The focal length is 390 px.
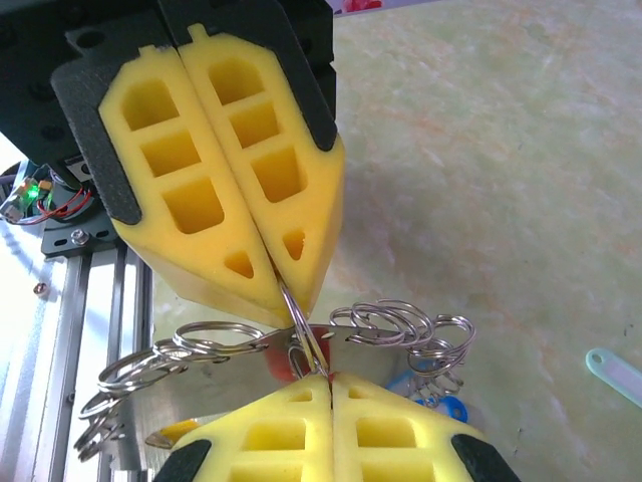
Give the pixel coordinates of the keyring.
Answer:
(252, 342)

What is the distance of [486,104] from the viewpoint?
1.386 ft

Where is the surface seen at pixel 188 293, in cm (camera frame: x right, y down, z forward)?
(-3.2, 1.2, 9.3)

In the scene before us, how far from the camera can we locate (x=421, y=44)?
49.7 centimetres

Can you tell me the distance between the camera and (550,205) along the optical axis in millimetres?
341

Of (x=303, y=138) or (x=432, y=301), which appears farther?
(x=432, y=301)

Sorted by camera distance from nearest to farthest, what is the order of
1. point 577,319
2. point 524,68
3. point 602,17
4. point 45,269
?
point 577,319, point 45,269, point 524,68, point 602,17

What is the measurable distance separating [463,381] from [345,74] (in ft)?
1.197

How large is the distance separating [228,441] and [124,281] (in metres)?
0.293

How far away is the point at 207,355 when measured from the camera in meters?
0.116

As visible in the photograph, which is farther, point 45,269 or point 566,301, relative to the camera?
point 45,269

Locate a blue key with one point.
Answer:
[448, 408]

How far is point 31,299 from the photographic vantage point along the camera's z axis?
309 mm

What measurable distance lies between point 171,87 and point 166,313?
248mm

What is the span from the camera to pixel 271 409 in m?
0.074

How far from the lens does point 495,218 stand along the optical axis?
335mm

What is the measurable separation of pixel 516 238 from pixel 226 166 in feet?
0.985

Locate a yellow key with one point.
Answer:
(173,433)

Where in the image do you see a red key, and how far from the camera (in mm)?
[285, 360], 120 mm

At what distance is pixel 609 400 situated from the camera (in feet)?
0.816

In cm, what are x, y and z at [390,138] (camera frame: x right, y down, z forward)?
(6.8, -10.6, 39.9)
